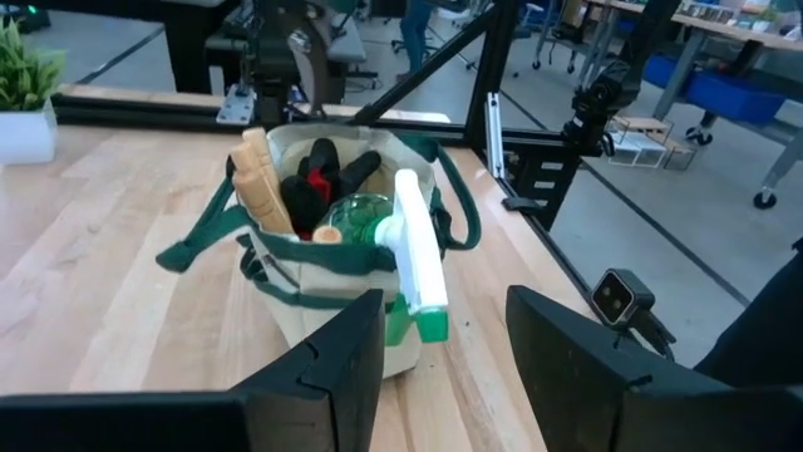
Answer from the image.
Q: need to line the fingers up with the bag seen at (335, 256), which way, left or right? Tell me briefly.
A: Left.
Q: Should the TCP slide left or right to align with the wooden handle seen at (261, 186)? Answer in a sentence.
A: Pretty sure it's left.
Q: Distance between end-effector fingertips and the spray bottle seen at (408, 251)? Tell me briefly.
A: 9 centimetres, roughly.
Q: find the forward offset of the bag seen at (335, 256) from the fingertips along the tool axis
Tell me briefly.
A: 11 centimetres in the pointing direction.
